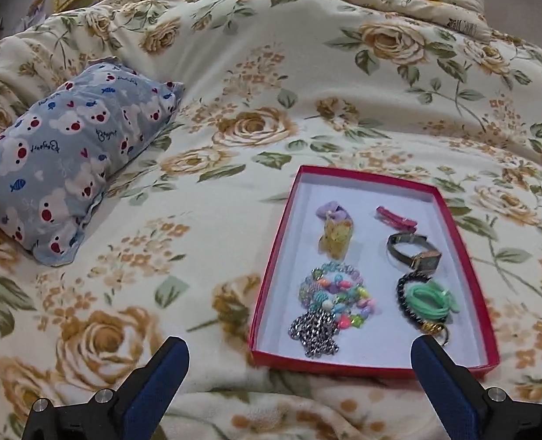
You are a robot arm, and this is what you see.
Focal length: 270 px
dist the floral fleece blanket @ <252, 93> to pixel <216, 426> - 62.6cm
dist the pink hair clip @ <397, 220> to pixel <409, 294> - 11.6cm
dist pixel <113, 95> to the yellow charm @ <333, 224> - 55.0cm
